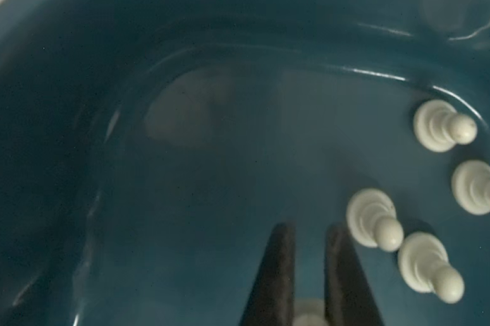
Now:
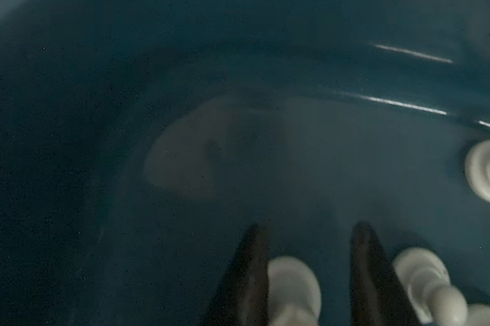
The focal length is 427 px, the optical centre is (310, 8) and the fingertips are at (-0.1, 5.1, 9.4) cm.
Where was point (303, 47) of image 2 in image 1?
[277, 25]
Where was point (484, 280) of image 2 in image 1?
[425, 212]
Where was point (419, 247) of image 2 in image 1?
[372, 188]
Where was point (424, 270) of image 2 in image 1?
[374, 205]
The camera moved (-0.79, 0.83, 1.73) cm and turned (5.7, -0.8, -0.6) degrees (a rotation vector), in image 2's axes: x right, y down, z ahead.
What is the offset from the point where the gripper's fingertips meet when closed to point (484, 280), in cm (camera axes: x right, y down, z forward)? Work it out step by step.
In image 1: (425, 212)
Lens distortion: small
Without the rotation = (425, 212) rotated by (-5.7, 0.8, 0.6) degrees = (436, 269)
Disparity in x = 436 − 484 = -48 px
Pixels from centre = 436 − 310 = 126 px
Depth = (focal length × move right − pixels from centre × move ahead) ÷ disparity = (427 × (-0.79) − 126 × 1.73) ÷ (-48) = (-337.33 − 217.98) ÷ (-48) = -555.31 ÷ (-48) = 11.6 cm
Right of the camera ≈ 4.7 cm
Down from the camera ≈ 6.9 cm
Offset = (right, down, depth) − fingertips = (4.7, 6.9, 11.6) − (-0.1, 5.1, 9.4) = (4.8, 1.8, 2.2) cm
Between the fingers? no
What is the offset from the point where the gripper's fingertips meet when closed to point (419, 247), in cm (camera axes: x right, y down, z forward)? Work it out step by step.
In image 1: (372, 188)
Lens distortion: small
Without the rotation = (372, 188) rotated by (-5.7, 0.8, 0.6) degrees = (379, 242)
Disparity in x = 379 − 419 = -40 px
Pixels from centre = 379 − 310 = 69 px
Depth = (focal length × move right − pixels from centre × move ahead) ÷ disparity = (427 × (-0.79) − 69 × 1.73) ÷ (-40) = (-337.33 − 119.37) ÷ (-40) = -456.7 ÷ (-40) = 11.4 cm
Right of the camera ≈ 2.9 cm
Down from the camera ≈ 6.0 cm
Offset = (right, down, depth) − fingertips = (2.9, 6.0, 11.4) − (-0.1, 5.1, 9.4) = (3.0, 0.9, 2.0) cm
Between the fingers? maybe
